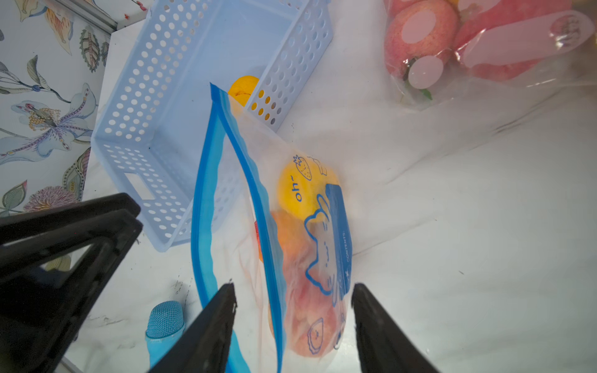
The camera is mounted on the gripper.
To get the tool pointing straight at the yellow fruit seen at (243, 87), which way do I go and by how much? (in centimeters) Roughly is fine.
left: 6; up: 7
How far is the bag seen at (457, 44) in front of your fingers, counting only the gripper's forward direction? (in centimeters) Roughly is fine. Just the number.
13
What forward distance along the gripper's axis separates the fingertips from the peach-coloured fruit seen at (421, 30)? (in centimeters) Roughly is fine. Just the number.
15
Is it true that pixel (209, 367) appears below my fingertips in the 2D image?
Yep.
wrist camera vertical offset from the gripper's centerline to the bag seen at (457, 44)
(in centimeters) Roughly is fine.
up: 10
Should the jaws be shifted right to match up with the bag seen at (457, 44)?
Yep.
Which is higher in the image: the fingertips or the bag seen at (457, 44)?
The bag seen at (457, 44).
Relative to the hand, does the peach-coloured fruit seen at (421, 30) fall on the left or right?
right
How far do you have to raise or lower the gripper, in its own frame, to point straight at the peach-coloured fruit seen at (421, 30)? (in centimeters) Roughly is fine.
up: 11
